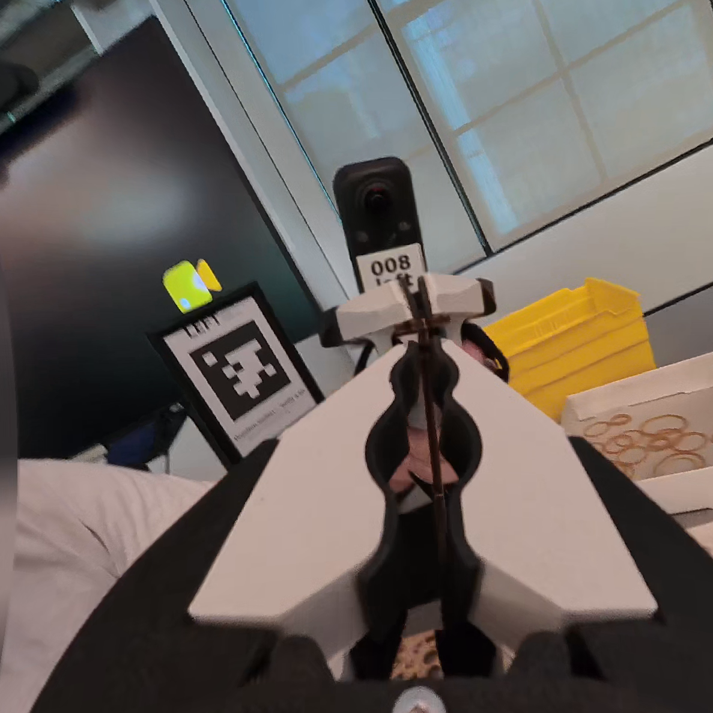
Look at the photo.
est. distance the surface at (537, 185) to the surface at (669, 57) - 0.90 meters.
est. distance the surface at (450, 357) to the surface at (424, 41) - 3.14 meters.
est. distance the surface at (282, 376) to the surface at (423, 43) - 2.49 meters.
